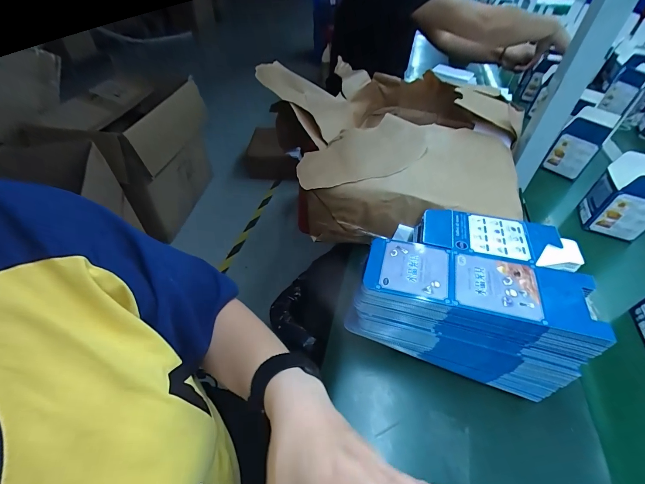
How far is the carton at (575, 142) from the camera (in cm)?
68.1
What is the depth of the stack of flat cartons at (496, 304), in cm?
40.0
